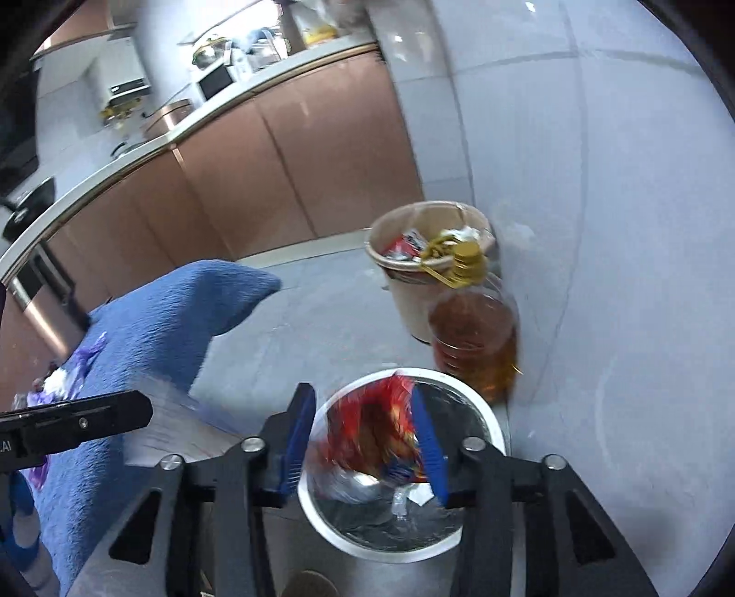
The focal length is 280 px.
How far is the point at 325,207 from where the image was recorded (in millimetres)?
1001

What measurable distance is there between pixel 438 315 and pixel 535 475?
16.68 inches

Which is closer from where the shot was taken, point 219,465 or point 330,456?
point 219,465

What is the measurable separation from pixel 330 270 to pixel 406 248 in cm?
51.2

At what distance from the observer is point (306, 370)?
775mm

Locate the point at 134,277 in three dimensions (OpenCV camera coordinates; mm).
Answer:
(-780, -145, 725)

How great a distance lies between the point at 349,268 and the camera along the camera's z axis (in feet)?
3.445

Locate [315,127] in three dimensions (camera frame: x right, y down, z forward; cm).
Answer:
(-15.7, -63.6, 77.1)

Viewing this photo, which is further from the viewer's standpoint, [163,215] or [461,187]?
[163,215]

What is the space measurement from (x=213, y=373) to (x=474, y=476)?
993 millimetres

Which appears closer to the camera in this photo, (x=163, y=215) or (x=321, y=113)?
(x=321, y=113)

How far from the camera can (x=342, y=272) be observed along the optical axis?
1.048m

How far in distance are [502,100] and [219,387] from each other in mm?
996

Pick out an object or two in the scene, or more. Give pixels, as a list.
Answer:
- blurred red snack wrapper (372, 427)

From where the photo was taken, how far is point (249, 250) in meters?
1.203

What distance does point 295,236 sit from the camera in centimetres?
111.9

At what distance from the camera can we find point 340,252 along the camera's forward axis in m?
1.151

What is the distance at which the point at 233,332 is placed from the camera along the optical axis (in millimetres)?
1005
